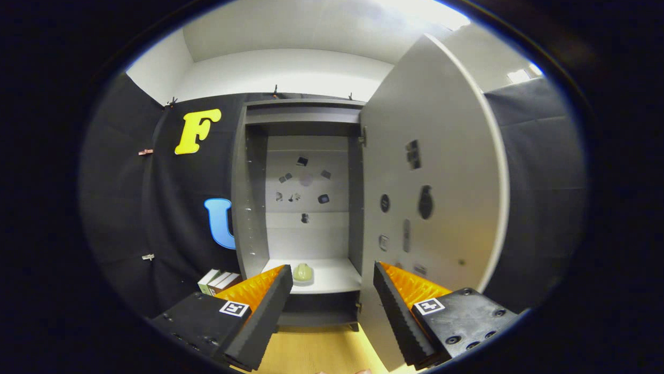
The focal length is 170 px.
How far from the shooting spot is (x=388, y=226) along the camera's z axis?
1.037 ft

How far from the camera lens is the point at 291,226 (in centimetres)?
69.7

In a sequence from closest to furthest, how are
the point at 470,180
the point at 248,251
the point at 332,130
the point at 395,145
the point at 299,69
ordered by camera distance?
the point at 470,180 < the point at 395,145 < the point at 248,251 < the point at 332,130 < the point at 299,69

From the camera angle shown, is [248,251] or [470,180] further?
[248,251]

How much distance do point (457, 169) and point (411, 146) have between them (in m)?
0.10

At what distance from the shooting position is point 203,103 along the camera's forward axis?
69.5 centimetres

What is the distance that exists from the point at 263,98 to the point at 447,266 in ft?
3.41

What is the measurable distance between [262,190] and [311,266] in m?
0.39

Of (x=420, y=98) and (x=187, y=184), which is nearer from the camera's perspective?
(x=420, y=98)

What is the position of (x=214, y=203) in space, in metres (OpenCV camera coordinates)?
(-0.560, 0.086, 0.695)

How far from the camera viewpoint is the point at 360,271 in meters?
0.53

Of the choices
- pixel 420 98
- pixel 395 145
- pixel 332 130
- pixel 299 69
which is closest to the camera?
pixel 420 98

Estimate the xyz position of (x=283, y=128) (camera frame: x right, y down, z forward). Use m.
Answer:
(-0.178, -0.248, 0.596)

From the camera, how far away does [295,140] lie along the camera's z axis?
734 mm

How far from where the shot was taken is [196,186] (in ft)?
2.22

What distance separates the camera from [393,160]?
308 mm

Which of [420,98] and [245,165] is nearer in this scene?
[420,98]

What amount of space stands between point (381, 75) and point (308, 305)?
5.256 ft

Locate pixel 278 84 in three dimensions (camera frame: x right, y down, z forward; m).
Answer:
(-0.315, -0.690, 0.827)

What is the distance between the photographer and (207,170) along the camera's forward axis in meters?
0.70

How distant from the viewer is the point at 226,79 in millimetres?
744

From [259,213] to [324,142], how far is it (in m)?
0.44

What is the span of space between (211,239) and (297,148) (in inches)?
25.75
